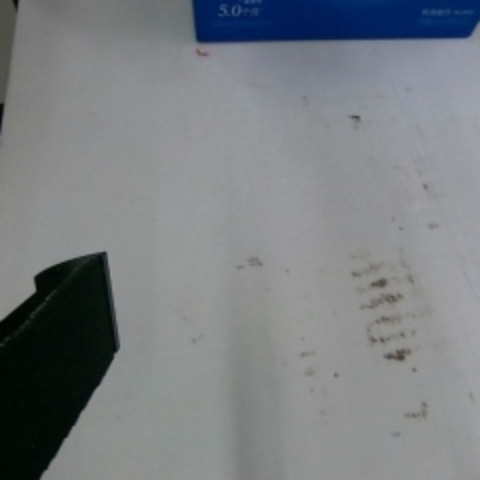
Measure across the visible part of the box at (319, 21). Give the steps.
True size ≈ 24.1 cm
Edges: (195, 21), (477, 21)
Size in the image = 477 − 195 = 282 px
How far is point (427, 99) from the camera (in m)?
0.354
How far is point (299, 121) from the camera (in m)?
0.331
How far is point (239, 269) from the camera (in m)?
0.274
